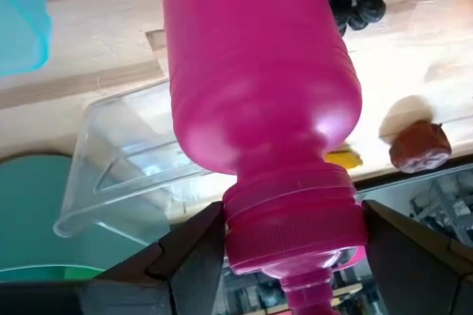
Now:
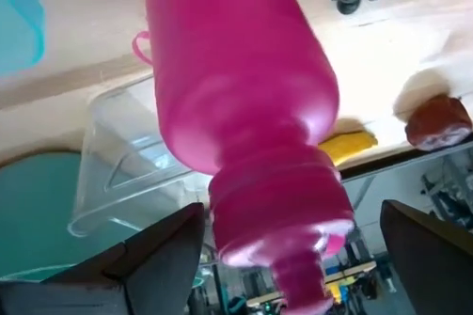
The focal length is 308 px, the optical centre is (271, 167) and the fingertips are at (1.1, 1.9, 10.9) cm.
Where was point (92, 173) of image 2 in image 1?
[82, 175]
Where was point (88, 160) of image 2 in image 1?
[79, 162]
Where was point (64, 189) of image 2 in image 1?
[52, 190]
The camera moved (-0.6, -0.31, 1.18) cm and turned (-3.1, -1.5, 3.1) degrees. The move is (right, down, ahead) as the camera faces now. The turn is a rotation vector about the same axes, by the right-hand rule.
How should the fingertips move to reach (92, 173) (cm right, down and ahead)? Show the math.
Match in image 1: (82, 175)
Lens distortion: small
Corrected for the turn = (82, 175) rotated by (3.1, 1.5, -3.1) degrees = (93, 168)
Disparity in y = 168 - 173 = -5 px, too small to triangulate
Depth by eye ≈ 21.9 cm
Right of the camera ≈ -12.9 cm
Down from the camera ≈ 0.5 cm
From the fingertips = (right, down, depth) - fingertips = (-12.9, 0.5, 21.9) - (1.1, 1.9, 10.9) = (-14.0, -1.4, 11.0) cm
Would the fingertips close on that exact spot? no
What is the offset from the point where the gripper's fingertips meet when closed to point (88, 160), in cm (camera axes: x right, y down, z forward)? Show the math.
Match in image 1: (79, 162)
Lens distortion: small
Corrected for the turn = (79, 162) rotated by (3.1, 1.5, -3.1) degrees = (89, 156)
Disparity in y = 156 - 160 = -4 px, too small to triangulate
Depth by eye ≈ 22.7 cm
Right of the camera = (x - centre x) · depth / focal length = (88 - 271) · 22.7 / 308 = -13.5 cm
Down from the camera = (y - centre y) · depth / focal length = (160 - 167) · 22.7 / 308 = -0.5 cm
From the fingertips = (right, down, depth) - fingertips = (-13.5, -0.5, 22.7) - (1.1, 1.9, 10.9) = (-14.6, -2.4, 11.8) cm
Would the fingertips close on that exact spot? no
